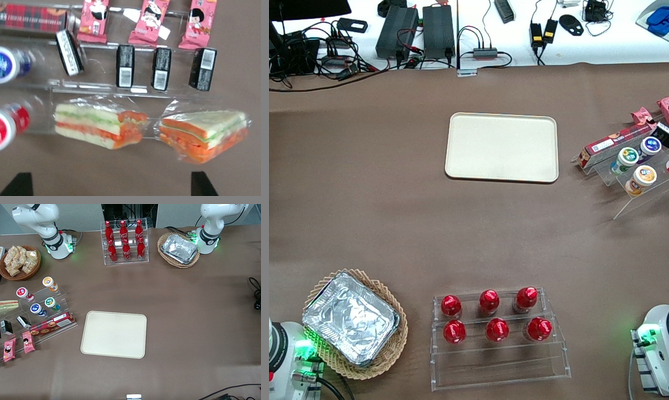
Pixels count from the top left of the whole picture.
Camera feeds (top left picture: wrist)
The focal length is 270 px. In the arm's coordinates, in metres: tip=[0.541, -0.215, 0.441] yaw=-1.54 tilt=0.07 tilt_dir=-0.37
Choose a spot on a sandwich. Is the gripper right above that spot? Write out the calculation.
Sandwich: pixel (204, 135)
Where the gripper would land: (120, 112)
Error right in the picture ≈ 0.109 m
Error up in the picture ≈ -0.029 m
Picture right, in the arm's axes = (cos(yaw), sin(yaw)) = (cos(-1.54), sin(-1.54)) = (0.031, -1.000)
Picture up, in the arm's axes = (-sin(yaw), cos(yaw)) = (1.000, 0.031)
Move = error right × picture right + error up × picture up = 0.109 × (0.031, -1.000) + (-0.029) × (1.000, 0.031) = (-0.026, -0.110) m
New position = tip + move = (0.541, -0.215) + (-0.026, -0.110) = (0.515, -0.325) m
Distance to move = √((-0.026)² + (-0.110)²) = 0.113 m
Lined up (within 0.02 m)? 0.113 ≥ 0.02, so no
